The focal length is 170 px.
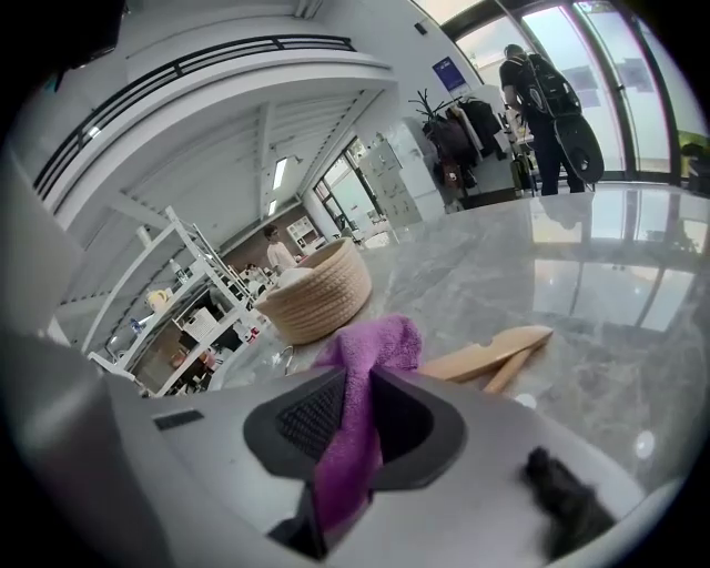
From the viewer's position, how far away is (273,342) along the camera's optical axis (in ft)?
1.074

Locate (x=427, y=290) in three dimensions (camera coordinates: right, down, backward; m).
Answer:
(0.086, 0.007, -0.203)

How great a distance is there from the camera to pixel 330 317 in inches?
8.35

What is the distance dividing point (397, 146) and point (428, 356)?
9.883 feet

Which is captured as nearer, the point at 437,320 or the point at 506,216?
the point at 437,320

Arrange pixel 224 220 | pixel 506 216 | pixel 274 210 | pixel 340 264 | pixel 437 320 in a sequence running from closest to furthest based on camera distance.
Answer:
pixel 437 320 → pixel 340 264 → pixel 506 216 → pixel 224 220 → pixel 274 210

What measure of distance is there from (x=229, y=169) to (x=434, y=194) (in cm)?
334.8

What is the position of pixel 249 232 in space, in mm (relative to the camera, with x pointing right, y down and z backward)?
(-3445, -1628, -4543)

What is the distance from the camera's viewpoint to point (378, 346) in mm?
110

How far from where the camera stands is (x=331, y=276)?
193mm

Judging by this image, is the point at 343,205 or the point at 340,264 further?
the point at 343,205

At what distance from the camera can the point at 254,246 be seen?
4.690 metres

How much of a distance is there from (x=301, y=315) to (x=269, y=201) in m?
5.324

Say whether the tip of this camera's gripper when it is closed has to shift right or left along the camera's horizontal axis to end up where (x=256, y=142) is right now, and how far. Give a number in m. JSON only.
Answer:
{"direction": "left", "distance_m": 1.601}

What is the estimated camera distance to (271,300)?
0.196 meters

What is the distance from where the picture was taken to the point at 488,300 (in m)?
0.139

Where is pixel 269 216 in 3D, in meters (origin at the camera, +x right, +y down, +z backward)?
(-2.844, -2.128, -4.676)

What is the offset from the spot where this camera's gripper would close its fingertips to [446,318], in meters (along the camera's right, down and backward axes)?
(0.092, -0.019, -0.046)

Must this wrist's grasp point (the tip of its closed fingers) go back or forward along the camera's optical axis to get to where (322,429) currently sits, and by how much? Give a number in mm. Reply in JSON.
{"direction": "back", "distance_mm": 31}

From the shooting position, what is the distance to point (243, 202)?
3.483 meters

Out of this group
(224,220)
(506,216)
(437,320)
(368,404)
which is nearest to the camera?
(368,404)

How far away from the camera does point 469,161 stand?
155.8 centimetres

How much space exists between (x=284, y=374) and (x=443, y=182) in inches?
110.61

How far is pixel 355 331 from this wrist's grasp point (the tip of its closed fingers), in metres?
0.022

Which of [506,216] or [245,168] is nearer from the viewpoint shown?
[506,216]

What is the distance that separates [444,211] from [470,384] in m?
2.740

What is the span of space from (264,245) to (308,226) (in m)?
1.533
